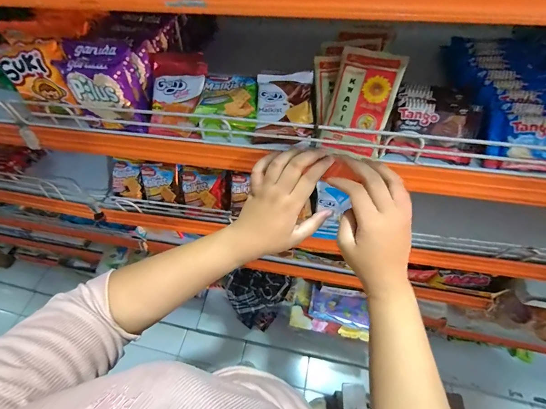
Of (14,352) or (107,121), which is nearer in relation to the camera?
(14,352)

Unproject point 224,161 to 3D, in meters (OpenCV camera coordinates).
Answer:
(-0.070, -0.062, 0.398)

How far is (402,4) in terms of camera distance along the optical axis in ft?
0.68

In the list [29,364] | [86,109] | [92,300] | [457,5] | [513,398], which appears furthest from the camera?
[513,398]

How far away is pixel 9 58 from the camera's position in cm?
36.1

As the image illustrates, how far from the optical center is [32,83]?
37.5 cm

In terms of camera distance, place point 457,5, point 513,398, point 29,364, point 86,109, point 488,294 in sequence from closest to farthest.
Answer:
point 457,5
point 29,364
point 86,109
point 488,294
point 513,398

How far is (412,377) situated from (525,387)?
3.904ft

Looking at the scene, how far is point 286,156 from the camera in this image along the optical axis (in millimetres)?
338

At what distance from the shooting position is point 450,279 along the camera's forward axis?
62.2 cm

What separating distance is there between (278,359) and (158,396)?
3.694ft

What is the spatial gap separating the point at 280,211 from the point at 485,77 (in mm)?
318

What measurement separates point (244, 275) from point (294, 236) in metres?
0.58

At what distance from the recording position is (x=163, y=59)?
1.323ft

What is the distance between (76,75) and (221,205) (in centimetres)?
29.6

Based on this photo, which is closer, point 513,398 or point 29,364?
point 29,364

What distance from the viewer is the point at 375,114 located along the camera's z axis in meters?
0.34

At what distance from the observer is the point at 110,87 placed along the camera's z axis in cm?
35.2

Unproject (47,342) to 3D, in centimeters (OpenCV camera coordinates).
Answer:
(-22.6, 13.8, 27.4)

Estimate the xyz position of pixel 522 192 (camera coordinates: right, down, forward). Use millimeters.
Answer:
(308, -15, 349)

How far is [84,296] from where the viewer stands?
13.09 inches

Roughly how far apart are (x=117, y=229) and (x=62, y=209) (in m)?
0.14

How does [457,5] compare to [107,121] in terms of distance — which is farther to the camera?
[107,121]
